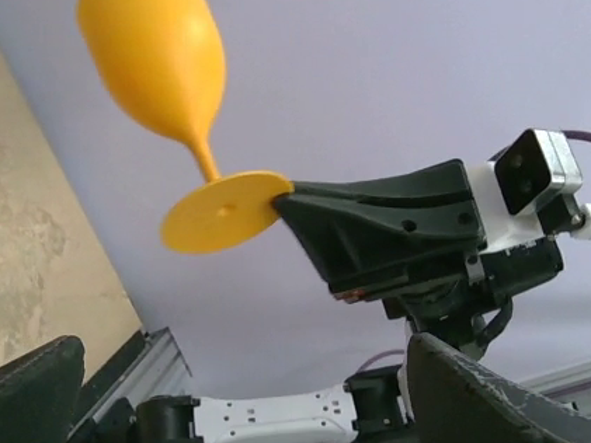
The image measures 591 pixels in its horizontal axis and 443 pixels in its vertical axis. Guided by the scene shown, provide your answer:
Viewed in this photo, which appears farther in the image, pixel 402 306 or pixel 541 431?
pixel 402 306

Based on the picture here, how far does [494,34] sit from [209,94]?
534 mm

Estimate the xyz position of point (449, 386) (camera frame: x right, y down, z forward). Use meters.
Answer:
(0.032, 0.034, 0.113)

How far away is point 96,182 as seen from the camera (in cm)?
88.1

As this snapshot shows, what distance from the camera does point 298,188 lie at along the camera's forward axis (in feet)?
0.991

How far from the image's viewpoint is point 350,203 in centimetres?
31.2

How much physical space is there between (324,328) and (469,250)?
58.1 centimetres

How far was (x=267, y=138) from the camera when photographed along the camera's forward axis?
823 mm

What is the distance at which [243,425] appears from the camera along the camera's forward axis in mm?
633

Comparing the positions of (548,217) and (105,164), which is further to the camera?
(105,164)

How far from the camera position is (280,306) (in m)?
0.894

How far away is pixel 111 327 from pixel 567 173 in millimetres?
681

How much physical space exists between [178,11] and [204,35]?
0.019m

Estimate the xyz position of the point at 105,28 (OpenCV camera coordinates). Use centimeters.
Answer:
(-10.7, -10.9, 31.0)

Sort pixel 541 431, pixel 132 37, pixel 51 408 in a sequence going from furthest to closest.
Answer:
pixel 132 37
pixel 51 408
pixel 541 431

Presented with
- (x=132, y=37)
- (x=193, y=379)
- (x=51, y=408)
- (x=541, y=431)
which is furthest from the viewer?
(x=193, y=379)

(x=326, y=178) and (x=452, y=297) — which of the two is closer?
(x=452, y=297)

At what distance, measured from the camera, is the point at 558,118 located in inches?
28.76

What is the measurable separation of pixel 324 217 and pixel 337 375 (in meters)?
0.654

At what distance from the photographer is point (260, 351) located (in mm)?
922

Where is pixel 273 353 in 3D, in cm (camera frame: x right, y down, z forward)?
(-3.9, 22.6, 91.9)

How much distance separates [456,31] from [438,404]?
699 mm

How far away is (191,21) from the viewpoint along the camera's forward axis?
314mm
